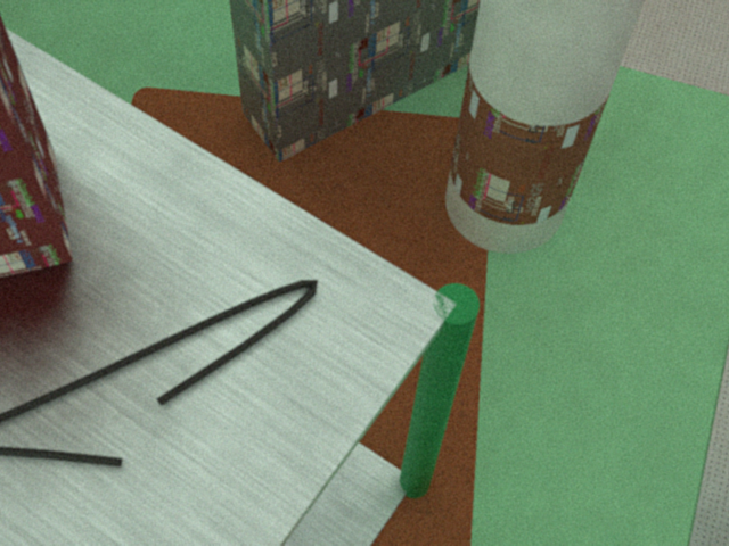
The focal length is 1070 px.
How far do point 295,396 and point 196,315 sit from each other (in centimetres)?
5.7

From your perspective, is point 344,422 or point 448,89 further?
point 448,89

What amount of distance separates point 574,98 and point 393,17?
17.8 cm

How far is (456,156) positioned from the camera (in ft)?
2.400

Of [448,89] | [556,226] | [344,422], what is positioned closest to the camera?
[344,422]

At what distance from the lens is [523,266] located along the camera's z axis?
30.33 inches

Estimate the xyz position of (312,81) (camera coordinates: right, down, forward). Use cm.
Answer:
(-3.6, -13.4, 74.7)

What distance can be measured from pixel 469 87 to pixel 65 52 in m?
0.362

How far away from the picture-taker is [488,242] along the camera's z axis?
76.7cm

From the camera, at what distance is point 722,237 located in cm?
78.7

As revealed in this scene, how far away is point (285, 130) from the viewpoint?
0.775 meters

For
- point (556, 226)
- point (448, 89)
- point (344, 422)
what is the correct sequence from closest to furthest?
1. point (344, 422)
2. point (556, 226)
3. point (448, 89)

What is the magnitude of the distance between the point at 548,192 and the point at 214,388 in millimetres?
338

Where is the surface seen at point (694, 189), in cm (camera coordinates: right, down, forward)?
(24.6, -6.2, 80.6)

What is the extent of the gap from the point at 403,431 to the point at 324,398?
27.6cm

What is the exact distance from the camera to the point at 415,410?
0.567 metres

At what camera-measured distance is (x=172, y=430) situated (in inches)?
17.02

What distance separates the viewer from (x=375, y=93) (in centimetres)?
80.7

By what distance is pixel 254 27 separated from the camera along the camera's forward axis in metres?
0.699

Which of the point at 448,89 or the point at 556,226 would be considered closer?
the point at 556,226

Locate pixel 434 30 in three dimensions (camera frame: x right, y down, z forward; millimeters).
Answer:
(51, -178, 785)

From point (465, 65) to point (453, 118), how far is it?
0.052m
